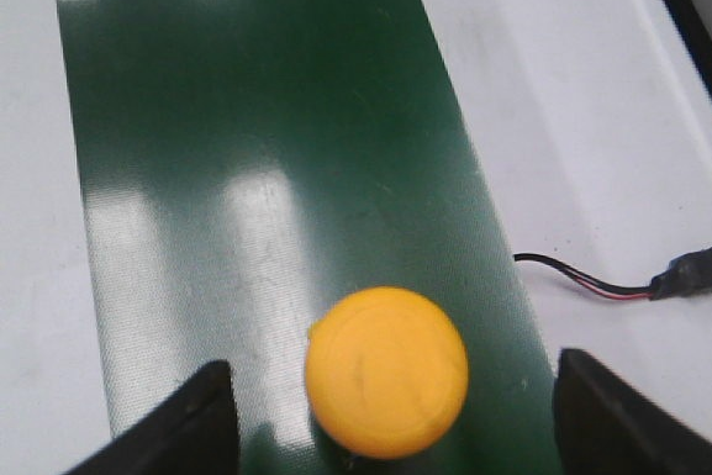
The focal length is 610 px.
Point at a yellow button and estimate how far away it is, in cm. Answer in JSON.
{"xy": [385, 373], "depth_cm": 14.1}
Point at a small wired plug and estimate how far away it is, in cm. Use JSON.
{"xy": [691, 275], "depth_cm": 30.4}
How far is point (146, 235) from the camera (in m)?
0.213
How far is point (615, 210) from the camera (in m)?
0.321
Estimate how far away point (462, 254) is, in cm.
22.5
